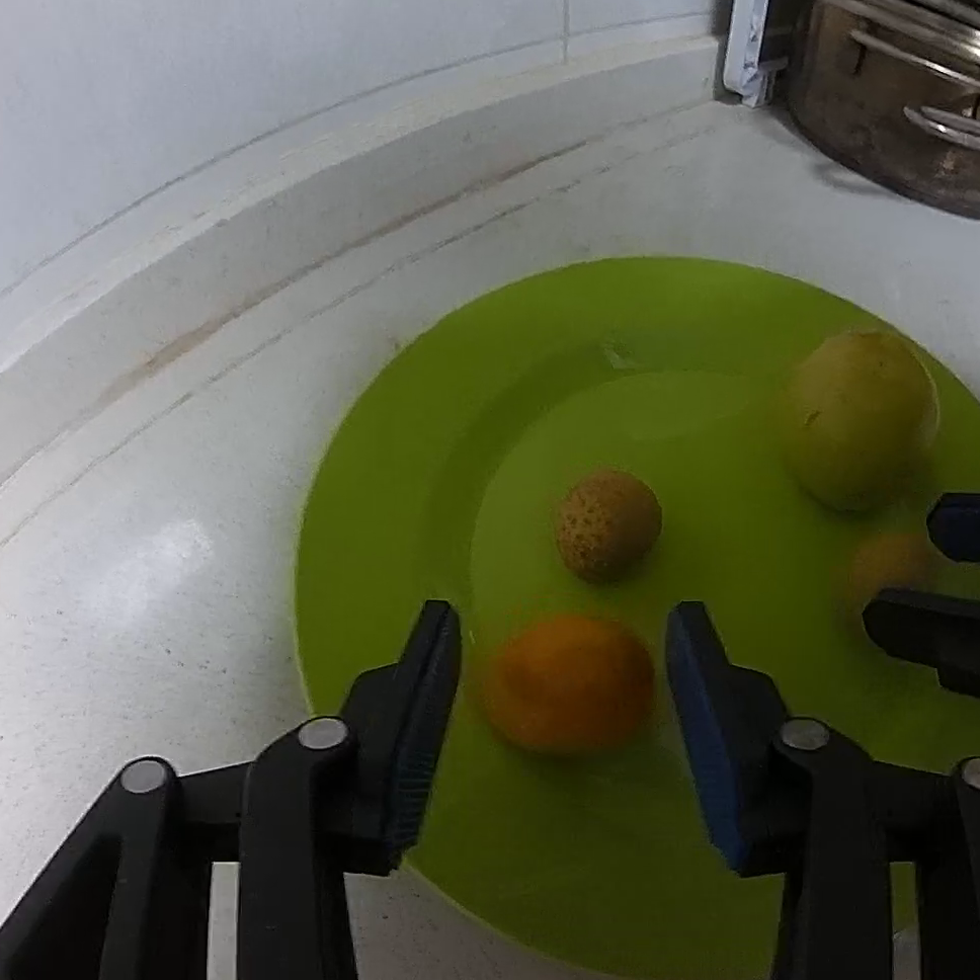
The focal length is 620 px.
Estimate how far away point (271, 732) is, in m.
0.141
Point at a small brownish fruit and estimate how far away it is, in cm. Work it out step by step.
Pixel: (606, 523)
Endpoints: (570, 569), (641, 480)
Span in pixels = √((641 − 570)² + (569 − 480)²) = 114 px
True span ≈ 2.8 cm
Distance = focal length × true span / span in pixels = 620 × 2.8 / 114 = 15.2 cm
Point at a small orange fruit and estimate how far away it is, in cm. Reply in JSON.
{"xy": [572, 683], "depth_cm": 12.1}
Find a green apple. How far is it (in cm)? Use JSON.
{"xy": [860, 414], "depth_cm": 14.9}
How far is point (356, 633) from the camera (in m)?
0.140
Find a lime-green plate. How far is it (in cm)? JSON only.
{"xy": [651, 369], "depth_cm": 20.7}
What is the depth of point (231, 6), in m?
0.160
